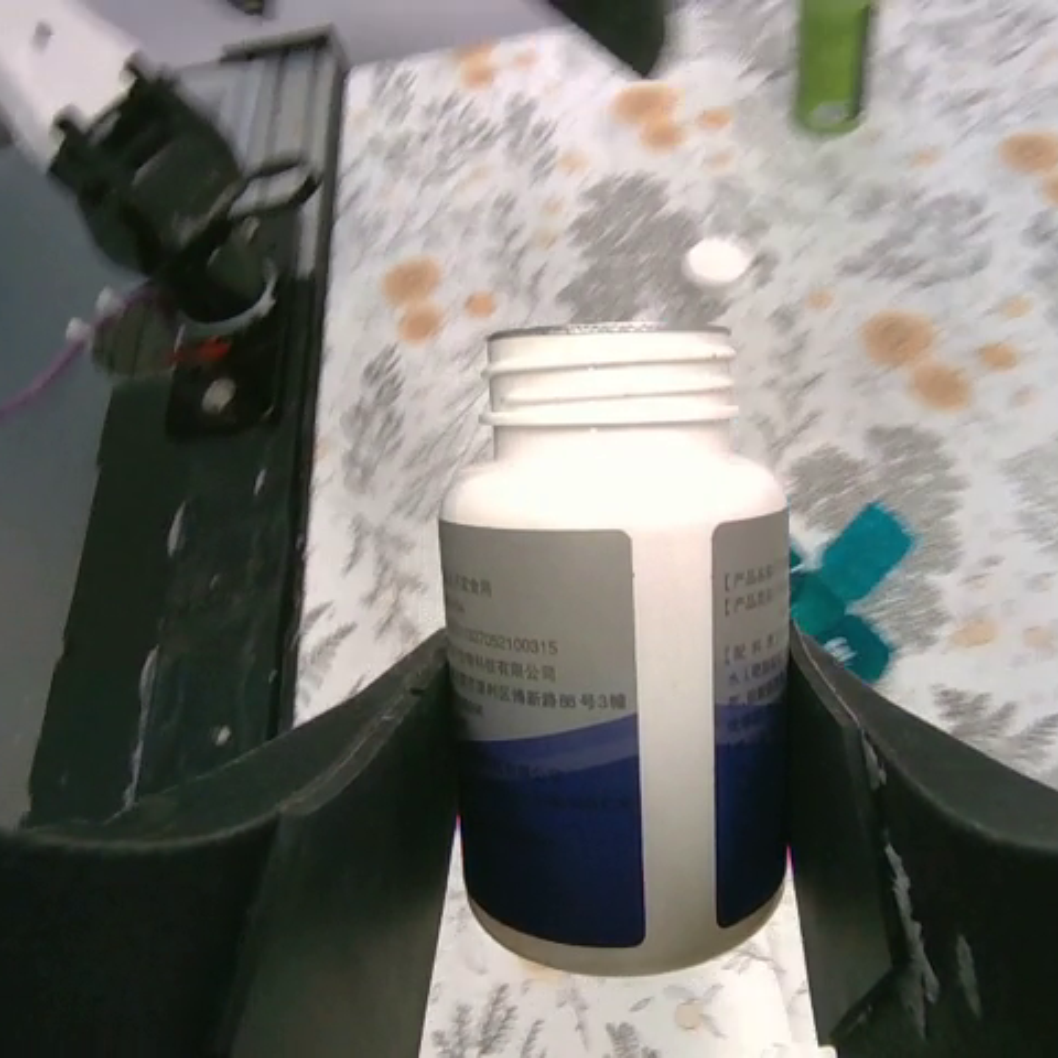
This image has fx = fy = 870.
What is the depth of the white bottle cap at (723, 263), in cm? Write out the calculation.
True size ≈ 4.0 cm
Endpoints: (684, 263), (750, 263)
Size in pixels = 750 − 684 = 66 px
Distance from the camera = focal length × true size / size in pixels = 870 × 4.0 / 66 = 52.7 cm
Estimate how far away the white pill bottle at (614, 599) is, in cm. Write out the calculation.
True size ≈ 8.5 cm
Endpoints: (614, 325), (614, 973)
Size in pixels = 973 − 325 = 648 px
Distance from the camera = focal length × true size / size in pixels = 870 × 8.5 / 648 = 11.4 cm
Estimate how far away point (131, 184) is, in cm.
43.0
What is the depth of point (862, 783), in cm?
9.3
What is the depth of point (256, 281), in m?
0.531
